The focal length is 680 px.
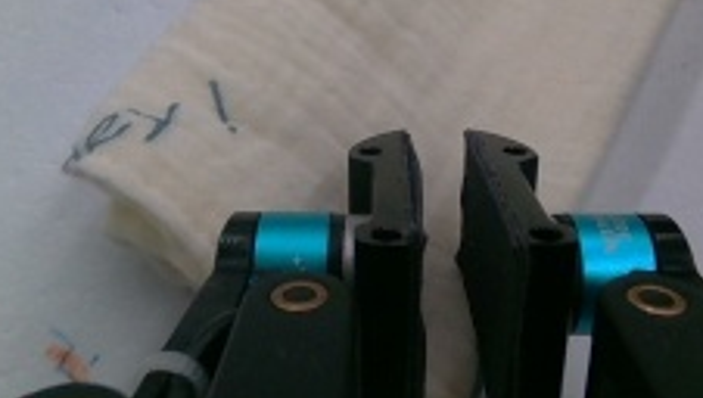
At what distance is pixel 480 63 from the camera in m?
0.123

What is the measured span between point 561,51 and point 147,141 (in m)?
0.080

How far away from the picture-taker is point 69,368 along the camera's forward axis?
11.0 cm

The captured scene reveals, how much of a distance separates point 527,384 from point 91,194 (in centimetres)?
8.2

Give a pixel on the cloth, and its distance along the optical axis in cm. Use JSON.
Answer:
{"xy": [365, 82], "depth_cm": 11.0}

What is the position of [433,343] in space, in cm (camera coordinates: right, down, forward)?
(1.2, 2.0, 9.5)

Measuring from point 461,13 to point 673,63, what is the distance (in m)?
0.051

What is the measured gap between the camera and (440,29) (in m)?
0.122

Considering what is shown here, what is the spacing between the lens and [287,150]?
0.101 m

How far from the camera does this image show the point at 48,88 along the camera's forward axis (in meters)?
0.129

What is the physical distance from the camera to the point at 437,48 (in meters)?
0.120

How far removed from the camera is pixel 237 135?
0.322 feet

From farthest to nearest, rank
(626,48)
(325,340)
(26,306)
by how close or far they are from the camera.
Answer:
(626,48)
(26,306)
(325,340)

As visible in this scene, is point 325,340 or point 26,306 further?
point 26,306

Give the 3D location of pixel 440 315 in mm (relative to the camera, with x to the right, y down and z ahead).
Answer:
(13, 16, 97)

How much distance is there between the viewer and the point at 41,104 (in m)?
0.128

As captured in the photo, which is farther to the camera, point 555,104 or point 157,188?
point 555,104

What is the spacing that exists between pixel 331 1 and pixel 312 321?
0.063m
